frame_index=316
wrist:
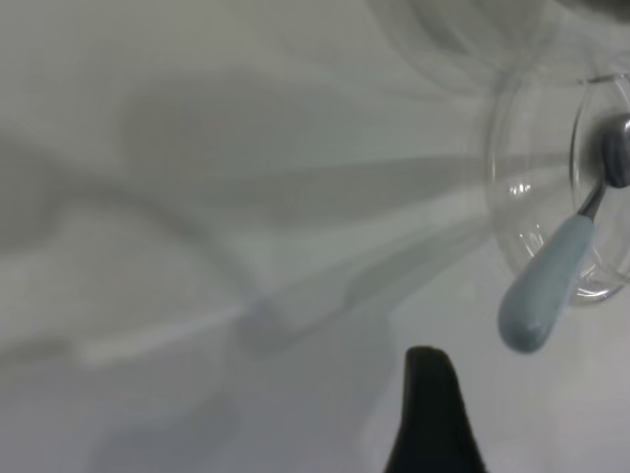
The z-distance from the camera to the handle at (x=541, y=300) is 15 cm.
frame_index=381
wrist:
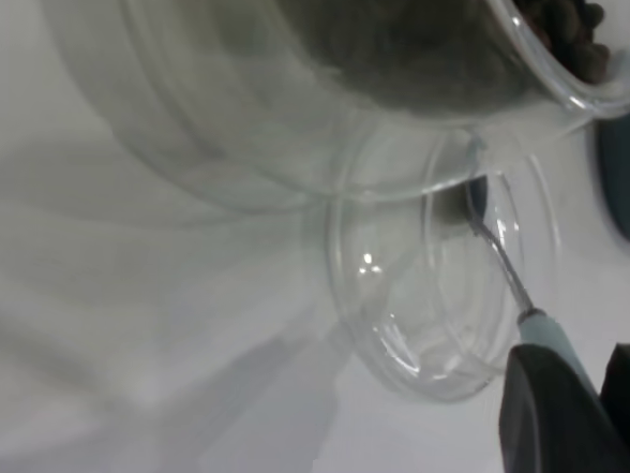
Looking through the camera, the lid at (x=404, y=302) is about 19 cm away.
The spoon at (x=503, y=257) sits 23 cm from the camera.
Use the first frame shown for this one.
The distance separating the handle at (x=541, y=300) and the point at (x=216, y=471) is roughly 9 cm.
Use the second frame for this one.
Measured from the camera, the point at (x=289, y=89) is 17 cm away.
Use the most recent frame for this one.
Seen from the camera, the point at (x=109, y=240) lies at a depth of 13 cm.
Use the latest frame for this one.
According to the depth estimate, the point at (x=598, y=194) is 29 cm from the camera.
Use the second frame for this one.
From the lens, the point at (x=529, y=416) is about 10 cm away.
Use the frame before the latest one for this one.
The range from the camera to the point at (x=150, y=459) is 15 cm.
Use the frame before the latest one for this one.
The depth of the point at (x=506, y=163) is 22 cm.
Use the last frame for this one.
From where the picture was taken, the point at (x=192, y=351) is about 14 cm away.
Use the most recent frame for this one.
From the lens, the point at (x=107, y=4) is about 14 cm away.
